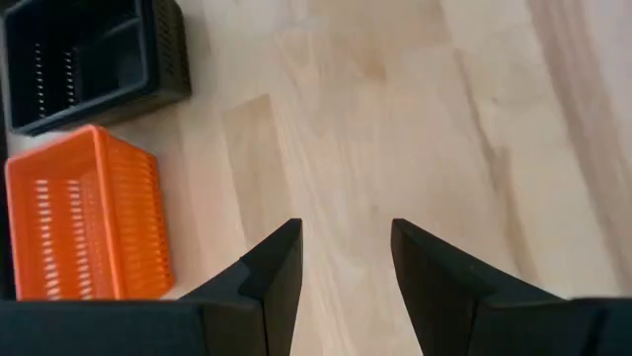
Seen from the wrist camera, the black basket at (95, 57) is offset from the fingertips by 0.23 metres to the left.
To be level with the black basket, the gripper must still advance 0.24 metres.
For pointing at the black basket, the required shift in the wrist image is up.
